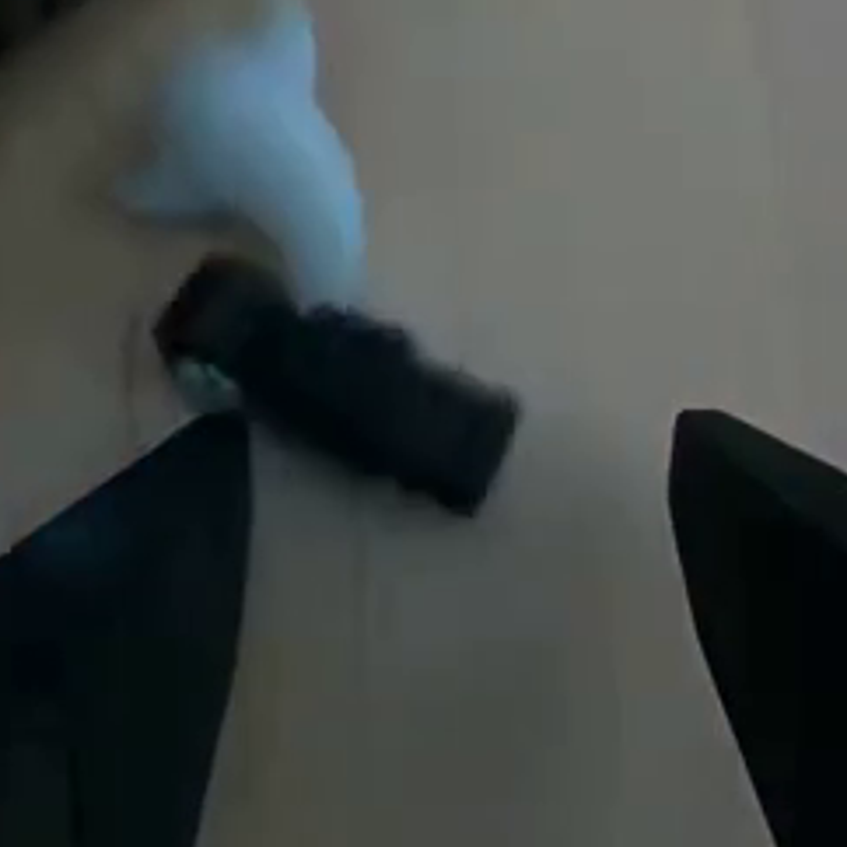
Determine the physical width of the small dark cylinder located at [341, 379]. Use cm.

1.5 cm

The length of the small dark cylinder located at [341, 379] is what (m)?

Around 0.037 m, longest side.

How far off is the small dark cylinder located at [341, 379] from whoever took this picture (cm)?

Looks like 11.5 cm.

